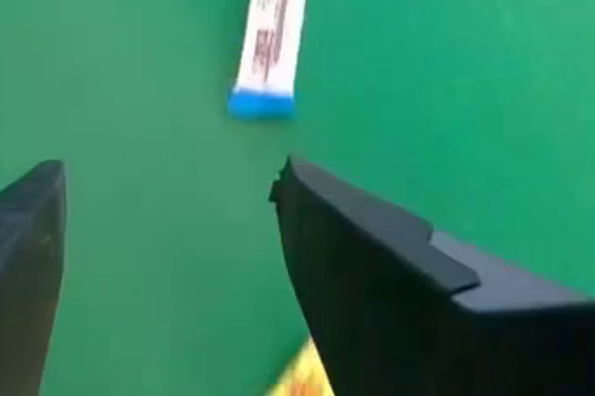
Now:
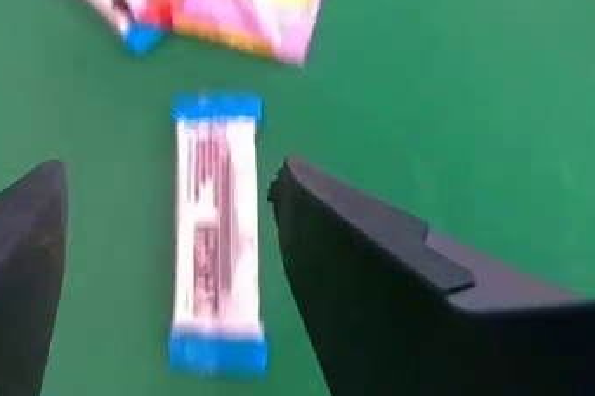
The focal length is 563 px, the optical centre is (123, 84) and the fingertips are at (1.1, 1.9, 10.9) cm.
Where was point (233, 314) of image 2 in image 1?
[276, 81]
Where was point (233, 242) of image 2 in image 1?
[283, 38]
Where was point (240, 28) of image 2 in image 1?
out of view
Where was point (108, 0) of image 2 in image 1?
out of view
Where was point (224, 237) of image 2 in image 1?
[278, 35]
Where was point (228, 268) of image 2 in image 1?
[277, 53]
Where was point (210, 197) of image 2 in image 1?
[272, 11]
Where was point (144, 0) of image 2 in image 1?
out of view
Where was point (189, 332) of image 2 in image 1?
[246, 88]
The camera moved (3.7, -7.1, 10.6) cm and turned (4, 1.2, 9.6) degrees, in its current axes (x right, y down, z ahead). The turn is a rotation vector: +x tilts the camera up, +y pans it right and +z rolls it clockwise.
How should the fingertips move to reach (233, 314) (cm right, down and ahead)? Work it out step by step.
In image 1: (276, 81)
Lens distortion: small
Without the rotation = (276, 81) rotated by (-4, -1.2, -9.6) degrees = (264, 96)
Disparity in y = 96 - 314 = -218 px
Pixels from centre = 96 - 84 = 12 px
Depth = (focal length × move down - pixels from centre × move ahead) / disparity = (563 × (-7.1) - 12 × 10.6) / (-218) = (-3997.3 - 127.2) / (-218) = -4124.5 / (-218) = 18.9 cm
Right of the camera = (x - centre x) × depth / focal length = (233 - 123) × 18.9 / 563 = 3.7 cm
Down from the camera = (y - centre y) × depth / focal length = (314 - 84) × 18.9 / 563 = 7.7 cm
From the fingertips = (right, down, depth) - fingertips = (3.7, 7.7, 18.9) - (1.1, 1.9, 10.9) = (2.6, 5.8, 8.0) cm
Would closing now pinch that exact spot? no
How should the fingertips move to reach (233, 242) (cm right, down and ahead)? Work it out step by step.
In image 1: (283, 38)
Lens distortion: small
Without the rotation = (283, 38) rotated by (-4, -1.2, -9.6) degrees = (263, 53)
Disparity in y = 53 - 242 = -189 px
Pixels from centre = 53 - 84 = -31 px
Depth = (focal length × move down - pixels from centre × move ahead) / disparity = (563 × (-7.1) - (-31) × 10.6) / (-189) = (-3997.3 - (-328.6)) / (-189) = -3668.7 / (-189) = 19.4 cm
Right of the camera = (x - centre x) × depth / focal length = (233 - 123) × 19.4 / 563 = 3.8 cm
Down from the camera = (y - centre y) × depth / focal length = (242 - 84) × 19.4 / 563 = 5.4 cm
From the fingertips = (right, down, depth) - fingertips = (3.8, 5.4, 19.4) - (1.1, 1.9, 10.9) = (2.7, 3.5, 8.5) cm
Would closing now pinch that exact spot? no
